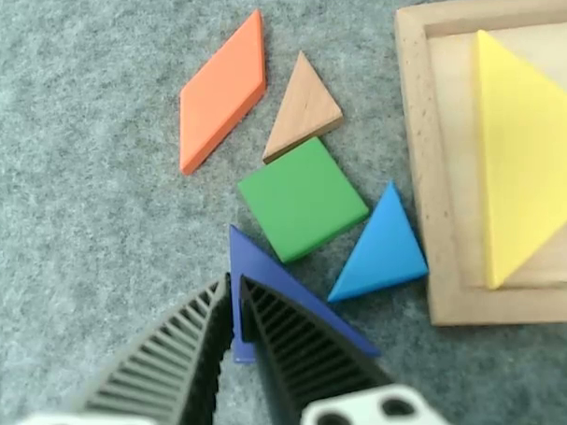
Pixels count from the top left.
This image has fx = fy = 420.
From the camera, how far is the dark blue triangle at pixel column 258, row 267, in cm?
14.3 centimetres

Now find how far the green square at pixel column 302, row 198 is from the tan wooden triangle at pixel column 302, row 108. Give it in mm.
37 millimetres

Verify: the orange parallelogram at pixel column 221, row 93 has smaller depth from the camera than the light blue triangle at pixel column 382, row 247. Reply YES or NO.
NO

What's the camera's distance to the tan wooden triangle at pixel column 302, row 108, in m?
0.162 metres

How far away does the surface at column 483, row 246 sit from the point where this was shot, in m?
0.143 metres

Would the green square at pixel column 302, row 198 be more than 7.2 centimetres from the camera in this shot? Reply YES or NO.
YES

